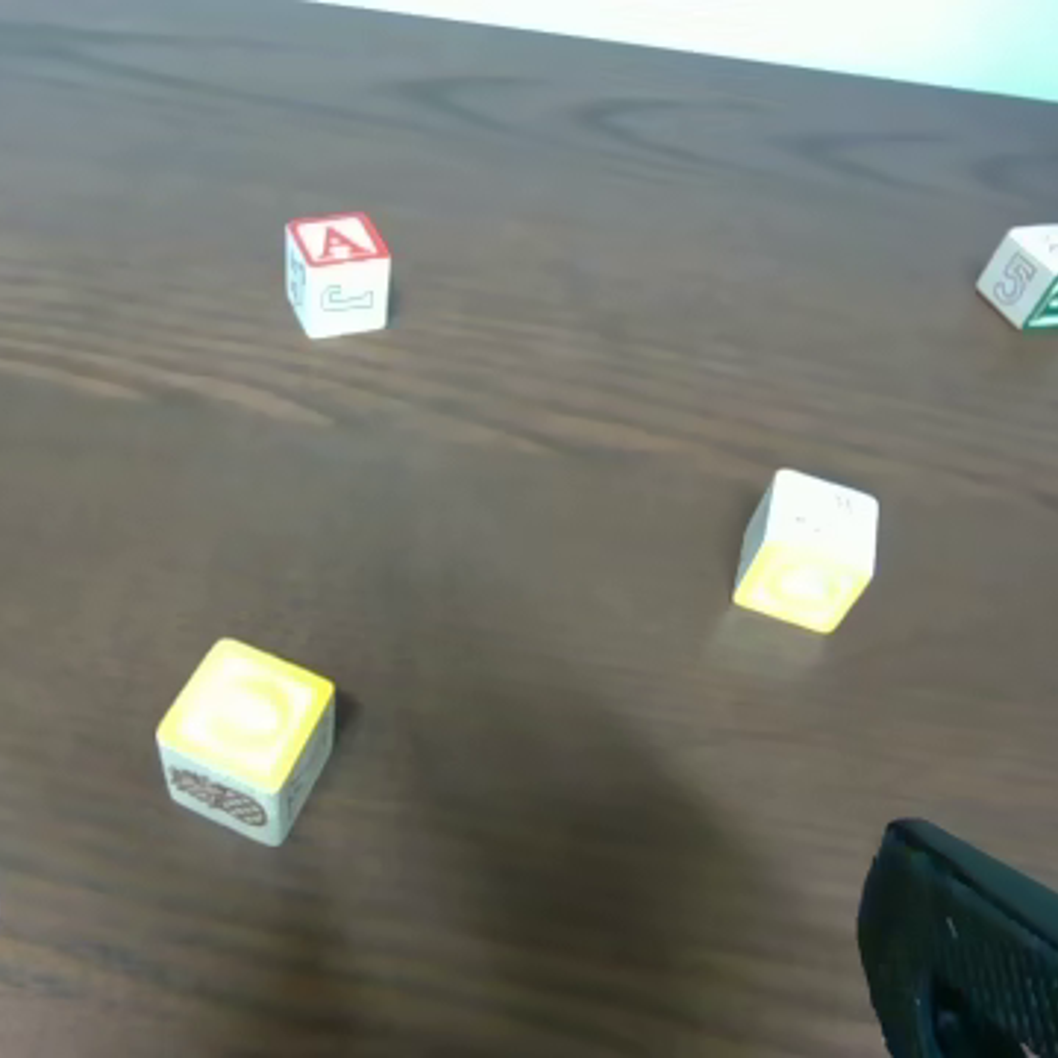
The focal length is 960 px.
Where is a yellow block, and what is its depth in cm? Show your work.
Location: (245, 715)
Endpoints: (190, 684), (303, 740)
Size in pixels = sqrt((303 - 190)^2 + (740 - 684)^2) = 126 px
True size: about 2.9 cm
Distance = focal length * true size / size in pixels = 960 * 2.9 / 126 = 22.1 cm
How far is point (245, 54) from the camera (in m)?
0.490
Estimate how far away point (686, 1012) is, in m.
0.205
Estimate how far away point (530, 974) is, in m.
0.208
